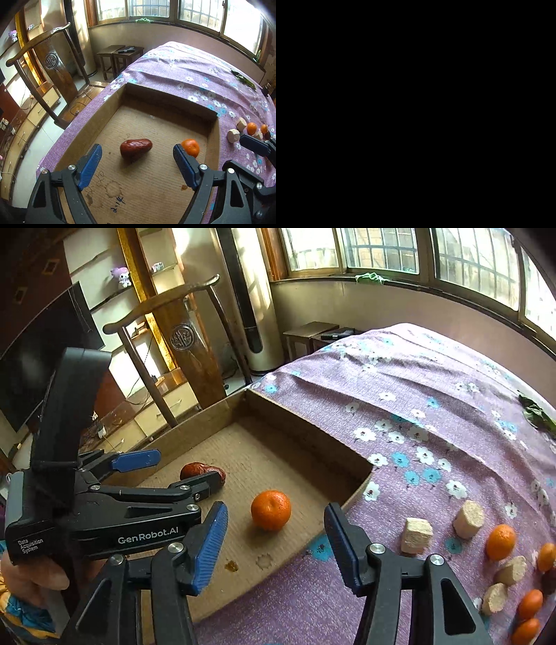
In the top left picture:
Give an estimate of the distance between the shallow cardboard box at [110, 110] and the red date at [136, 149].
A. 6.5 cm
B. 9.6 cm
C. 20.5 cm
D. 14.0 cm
B.
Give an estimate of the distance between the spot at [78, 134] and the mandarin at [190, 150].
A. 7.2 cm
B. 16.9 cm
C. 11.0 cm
B.
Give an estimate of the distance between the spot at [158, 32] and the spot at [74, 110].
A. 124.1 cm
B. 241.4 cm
A.
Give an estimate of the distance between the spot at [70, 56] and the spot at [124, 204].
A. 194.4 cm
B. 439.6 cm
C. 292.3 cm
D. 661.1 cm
A.
